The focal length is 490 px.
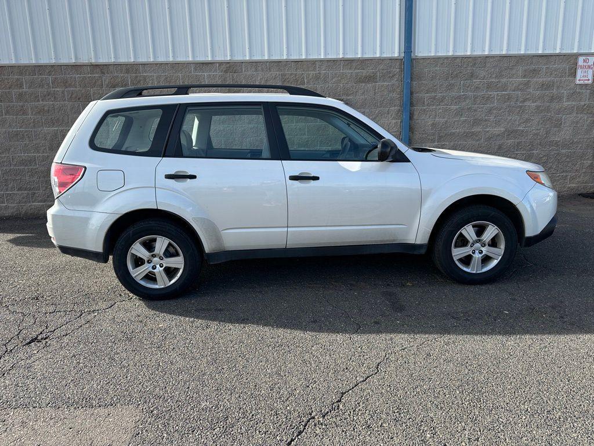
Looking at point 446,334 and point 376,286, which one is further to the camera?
point 376,286

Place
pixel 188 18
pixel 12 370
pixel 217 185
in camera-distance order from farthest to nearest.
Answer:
pixel 188 18
pixel 217 185
pixel 12 370

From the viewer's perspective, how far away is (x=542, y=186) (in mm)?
4711

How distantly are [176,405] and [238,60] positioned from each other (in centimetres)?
630

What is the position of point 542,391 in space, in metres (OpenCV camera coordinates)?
(1.49, 1.02, 2.99)

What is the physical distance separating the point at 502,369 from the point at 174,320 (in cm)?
253

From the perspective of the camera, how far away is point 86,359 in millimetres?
3467

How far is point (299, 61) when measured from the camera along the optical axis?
8.06 metres

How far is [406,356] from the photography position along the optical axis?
3436 millimetres

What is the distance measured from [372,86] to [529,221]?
4.36m

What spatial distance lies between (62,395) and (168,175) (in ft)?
6.49

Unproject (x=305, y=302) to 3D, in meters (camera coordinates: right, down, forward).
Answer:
(0.08, 0.72, 4.44)

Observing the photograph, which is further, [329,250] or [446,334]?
[329,250]

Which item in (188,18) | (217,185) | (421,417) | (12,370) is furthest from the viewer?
(188,18)

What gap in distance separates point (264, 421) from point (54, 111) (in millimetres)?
7013

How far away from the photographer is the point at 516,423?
2.69 metres

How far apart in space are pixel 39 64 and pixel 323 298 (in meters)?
6.29

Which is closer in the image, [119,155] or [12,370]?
[12,370]

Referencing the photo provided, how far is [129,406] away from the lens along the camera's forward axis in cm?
291

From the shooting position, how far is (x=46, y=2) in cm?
765

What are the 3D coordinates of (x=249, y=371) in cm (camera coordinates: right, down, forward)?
(-32, 99, 328)

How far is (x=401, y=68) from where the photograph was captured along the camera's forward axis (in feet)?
27.0

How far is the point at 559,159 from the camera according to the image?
8.74 meters
